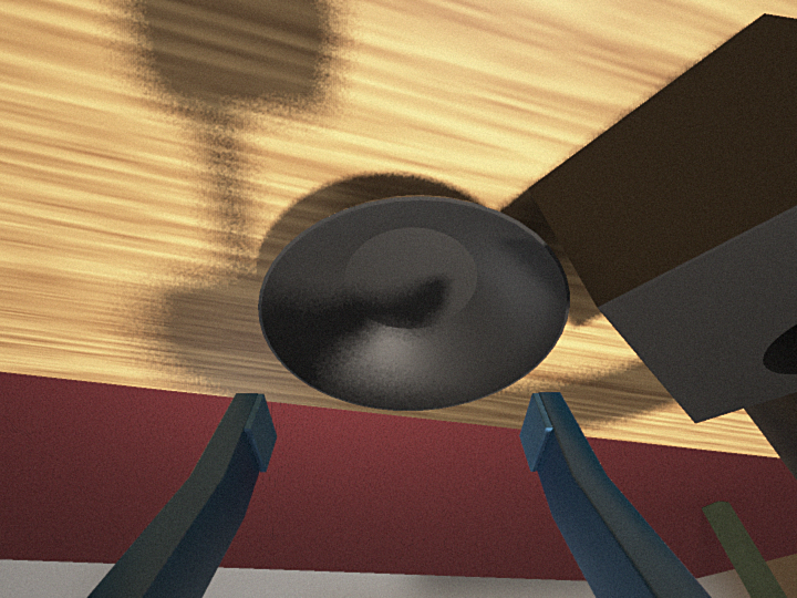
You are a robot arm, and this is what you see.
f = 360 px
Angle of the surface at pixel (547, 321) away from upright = 34°
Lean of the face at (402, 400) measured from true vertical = 29°
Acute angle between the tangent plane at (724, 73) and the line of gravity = 0°
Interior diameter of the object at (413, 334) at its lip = 144 mm
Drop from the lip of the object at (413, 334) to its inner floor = 37 mm
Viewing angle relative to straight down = 43°
